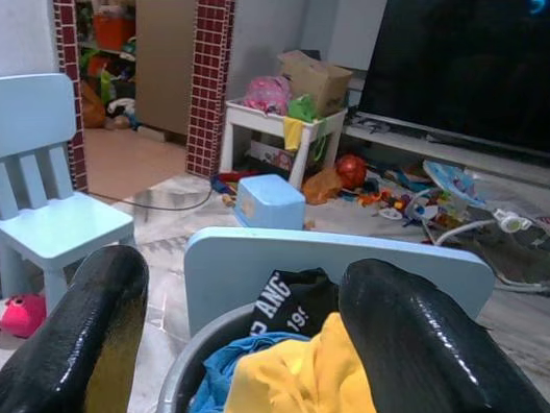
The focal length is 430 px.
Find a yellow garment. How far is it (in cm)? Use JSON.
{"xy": [292, 124], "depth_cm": 186.4}
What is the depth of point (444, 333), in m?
0.066
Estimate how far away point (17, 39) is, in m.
1.098
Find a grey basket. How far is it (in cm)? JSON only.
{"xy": [185, 375], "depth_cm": 37.7}
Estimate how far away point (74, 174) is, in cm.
136.5
